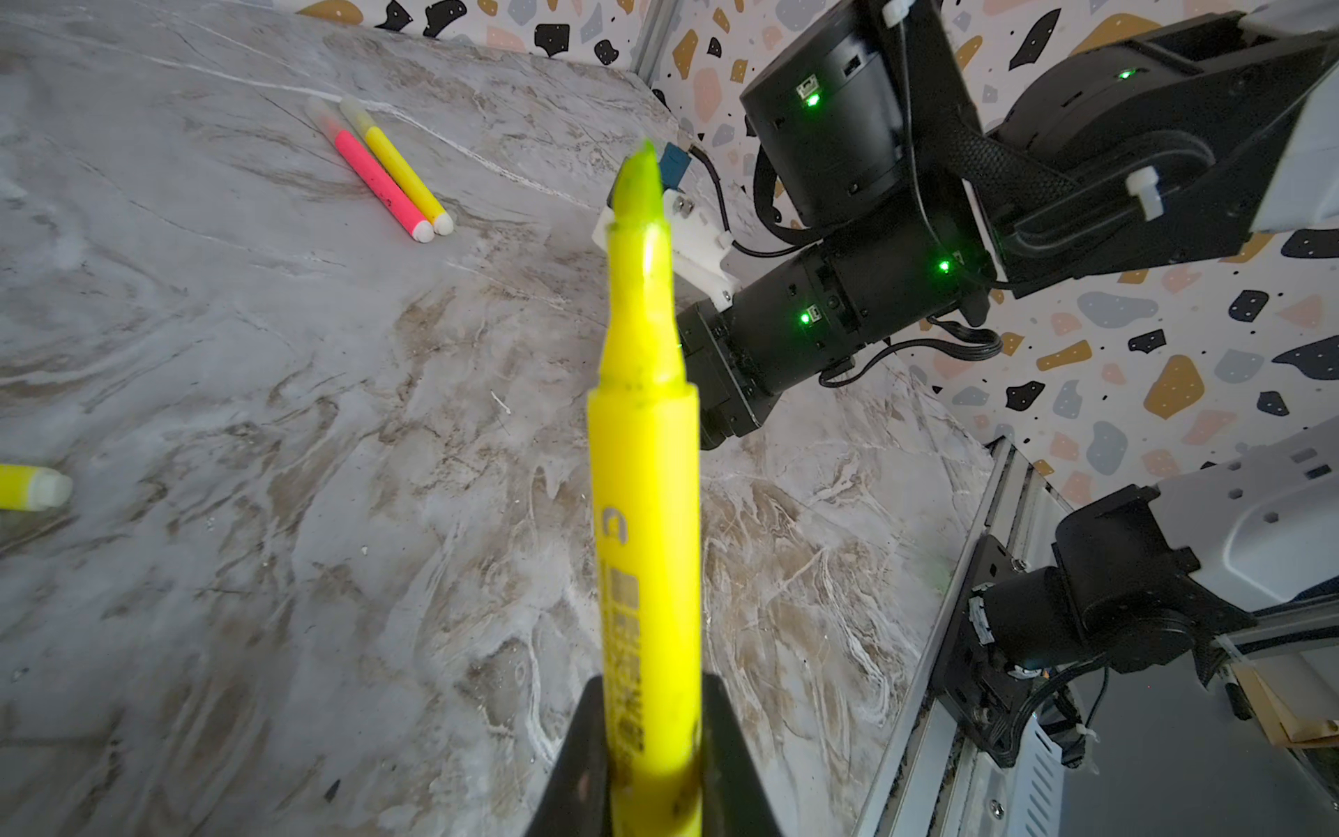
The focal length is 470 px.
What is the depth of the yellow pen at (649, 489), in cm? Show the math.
Physical span ≈ 1.4 cm
Edges: (593, 490), (698, 489)
Span in the image = √((698 - 593)² + (490 - 489)²) = 105 px
Depth = focal length · physical span / span in the image = 470 · 1.4 / 105 = 6.3 cm
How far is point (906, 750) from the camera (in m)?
0.305
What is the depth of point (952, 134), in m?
0.174
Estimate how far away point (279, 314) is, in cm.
26.4
